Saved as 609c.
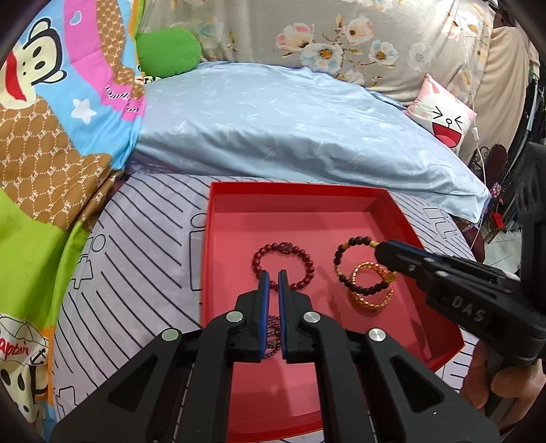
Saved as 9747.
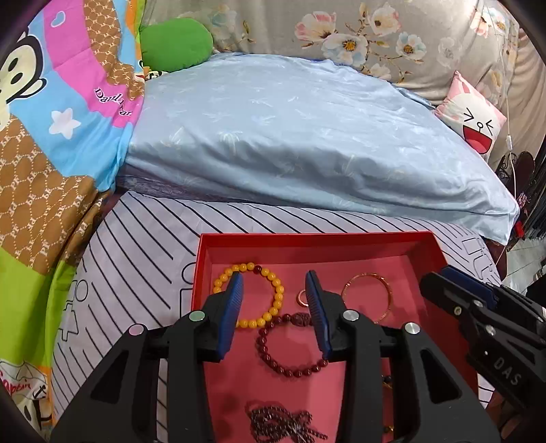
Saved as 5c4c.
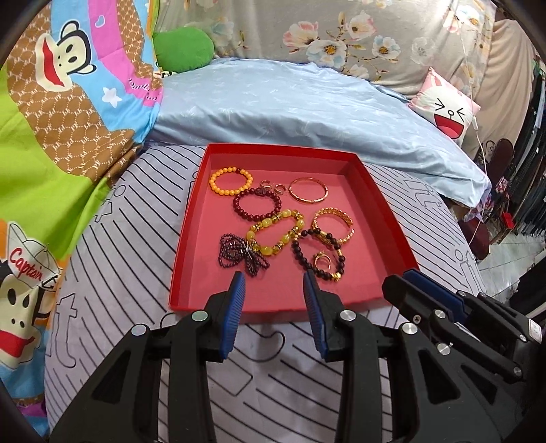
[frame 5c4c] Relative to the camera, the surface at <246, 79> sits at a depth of sixty-two centimetres.
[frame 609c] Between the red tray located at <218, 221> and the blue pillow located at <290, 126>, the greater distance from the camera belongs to the blue pillow.
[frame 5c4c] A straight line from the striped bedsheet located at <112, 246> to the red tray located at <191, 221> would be twelve centimetres long.
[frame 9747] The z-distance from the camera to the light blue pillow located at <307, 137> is thirty centimetres.
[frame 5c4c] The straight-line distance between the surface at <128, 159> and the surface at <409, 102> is one hundred twenty-nine centimetres.
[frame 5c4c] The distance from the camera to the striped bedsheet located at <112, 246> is twenty-one centimetres.
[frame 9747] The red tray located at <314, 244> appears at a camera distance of eighteen centimetres.
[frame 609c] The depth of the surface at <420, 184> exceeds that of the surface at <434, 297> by thirty-seven centimetres.
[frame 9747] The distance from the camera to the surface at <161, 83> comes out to forty-five centimetres.
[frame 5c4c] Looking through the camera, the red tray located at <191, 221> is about twenty-one centimetres away.
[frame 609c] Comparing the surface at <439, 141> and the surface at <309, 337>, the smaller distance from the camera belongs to the surface at <309, 337>.
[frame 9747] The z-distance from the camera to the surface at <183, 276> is eighteen centimetres.
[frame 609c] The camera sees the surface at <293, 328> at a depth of seven centimetres.
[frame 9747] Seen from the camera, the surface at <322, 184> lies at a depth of thirty-two centimetres.
